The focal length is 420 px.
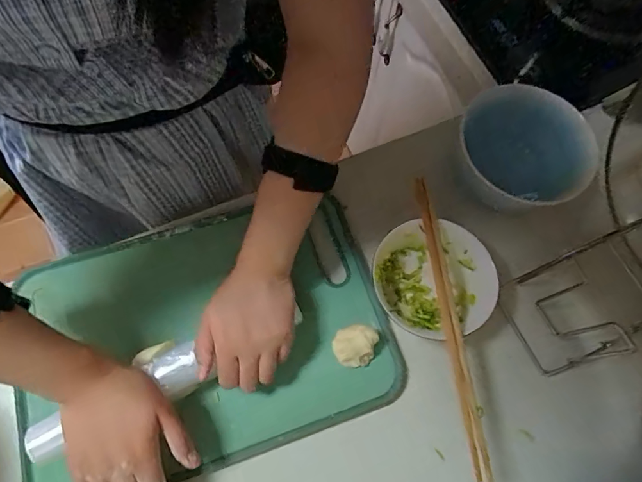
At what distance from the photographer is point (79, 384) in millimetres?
323

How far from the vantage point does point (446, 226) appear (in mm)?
456

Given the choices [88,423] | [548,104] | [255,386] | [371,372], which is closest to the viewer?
[88,423]

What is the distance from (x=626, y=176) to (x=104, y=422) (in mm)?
673

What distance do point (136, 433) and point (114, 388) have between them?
0.040m

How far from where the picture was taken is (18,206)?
134.8 centimetres

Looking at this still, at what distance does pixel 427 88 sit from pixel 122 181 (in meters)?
0.540

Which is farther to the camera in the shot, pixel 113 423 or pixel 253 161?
pixel 253 161

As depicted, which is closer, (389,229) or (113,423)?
(113,423)

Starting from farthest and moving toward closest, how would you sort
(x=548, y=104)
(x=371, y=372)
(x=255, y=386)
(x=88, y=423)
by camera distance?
(x=548, y=104) → (x=371, y=372) → (x=255, y=386) → (x=88, y=423)

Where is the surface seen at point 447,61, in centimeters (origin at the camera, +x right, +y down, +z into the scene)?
(18.8, -26.6, 61.8)

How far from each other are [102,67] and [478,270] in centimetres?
38.2

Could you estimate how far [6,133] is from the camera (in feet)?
1.236

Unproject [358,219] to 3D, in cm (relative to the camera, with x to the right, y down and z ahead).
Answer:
(4.2, -2.4, 47.0)

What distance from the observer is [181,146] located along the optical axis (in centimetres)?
42.7

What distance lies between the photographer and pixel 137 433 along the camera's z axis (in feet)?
1.097

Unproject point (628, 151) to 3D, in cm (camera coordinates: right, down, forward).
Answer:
(41.3, -12.0, 55.9)

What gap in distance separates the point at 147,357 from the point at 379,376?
22.5 cm

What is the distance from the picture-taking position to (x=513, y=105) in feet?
1.812

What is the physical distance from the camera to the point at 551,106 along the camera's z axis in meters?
0.495

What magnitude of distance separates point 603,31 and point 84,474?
0.814 metres

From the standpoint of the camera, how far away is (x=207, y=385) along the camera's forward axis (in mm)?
411
